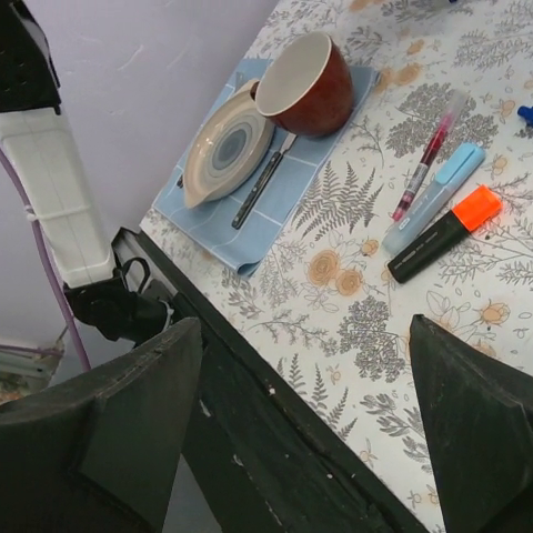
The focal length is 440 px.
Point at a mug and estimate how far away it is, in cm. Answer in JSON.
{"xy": [321, 106], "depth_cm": 47.4}
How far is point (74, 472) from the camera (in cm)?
7.0
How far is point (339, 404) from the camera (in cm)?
37.9
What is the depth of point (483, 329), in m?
0.32
